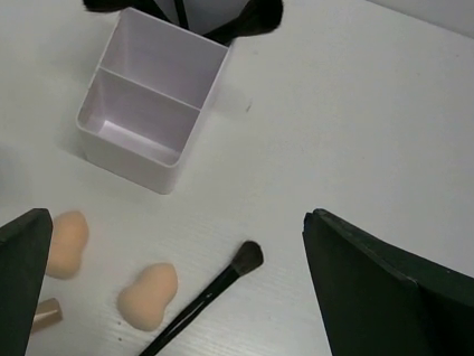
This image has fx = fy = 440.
When the white compartmented box at (148, 102) is dragged toward the photo's centre, which side of it trails, right or left?
Left.
Someone sharing the camera's viewpoint is told to glance toward the white compartmented box at (148, 102). With 12 o'clock straight ahead, should they glance nearer 9 o'clock or 3 o'clock?
9 o'clock.
